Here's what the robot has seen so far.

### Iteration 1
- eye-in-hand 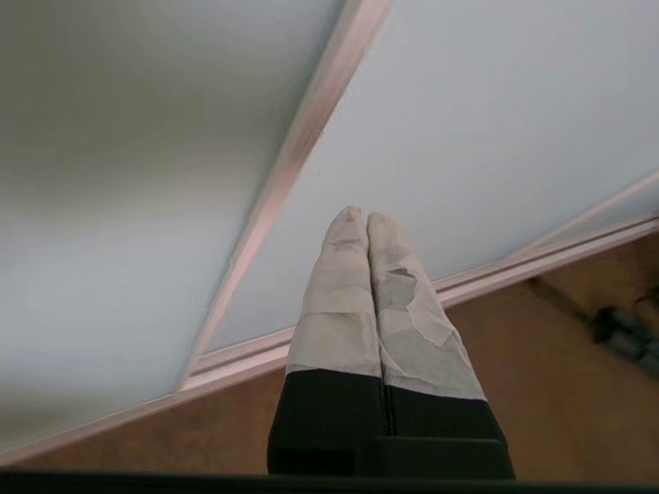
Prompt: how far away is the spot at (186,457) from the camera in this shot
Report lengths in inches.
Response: 27.9 inches

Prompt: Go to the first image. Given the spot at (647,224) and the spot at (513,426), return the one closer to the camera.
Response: the spot at (513,426)

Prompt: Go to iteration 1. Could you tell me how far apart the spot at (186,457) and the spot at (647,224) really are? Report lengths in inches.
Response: 50.5 inches


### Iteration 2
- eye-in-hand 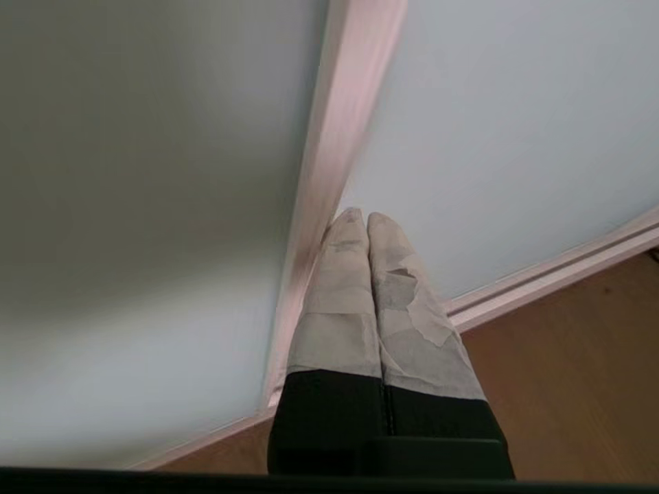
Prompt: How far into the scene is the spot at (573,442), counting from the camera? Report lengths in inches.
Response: 30.8 inches


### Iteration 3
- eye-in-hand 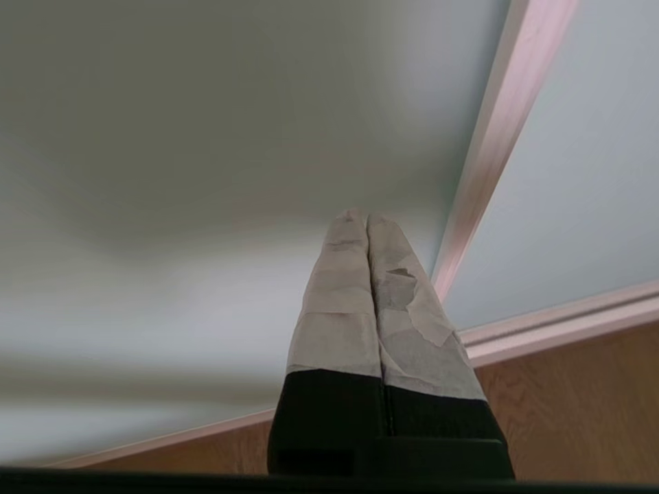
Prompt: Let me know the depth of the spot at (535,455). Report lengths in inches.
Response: 27.2 inches


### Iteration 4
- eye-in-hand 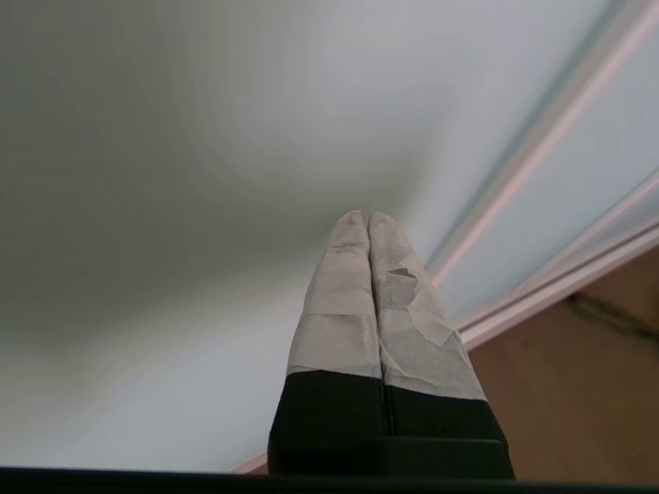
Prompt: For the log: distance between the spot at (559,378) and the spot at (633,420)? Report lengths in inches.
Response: 5.6 inches


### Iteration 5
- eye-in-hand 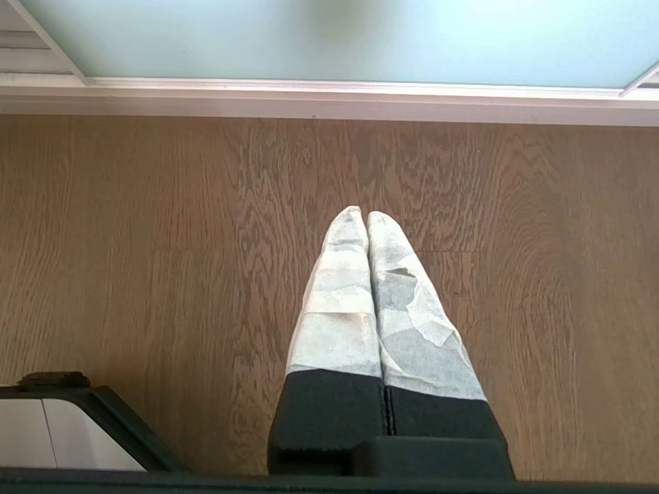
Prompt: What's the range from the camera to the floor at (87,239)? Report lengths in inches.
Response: 26.8 inches

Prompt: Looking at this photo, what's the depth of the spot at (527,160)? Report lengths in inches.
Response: 28.9 inches

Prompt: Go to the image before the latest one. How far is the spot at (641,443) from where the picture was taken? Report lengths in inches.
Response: 31.2 inches

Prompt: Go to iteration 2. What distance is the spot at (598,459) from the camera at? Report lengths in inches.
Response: 30.7 inches

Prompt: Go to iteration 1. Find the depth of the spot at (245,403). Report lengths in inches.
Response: 30.6 inches

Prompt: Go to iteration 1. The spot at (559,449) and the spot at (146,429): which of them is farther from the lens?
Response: the spot at (559,449)

